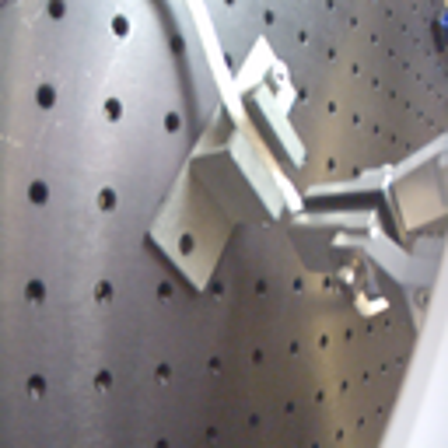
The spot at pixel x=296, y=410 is 0 mm above the work surface.
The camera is 125 mm above the work surface.
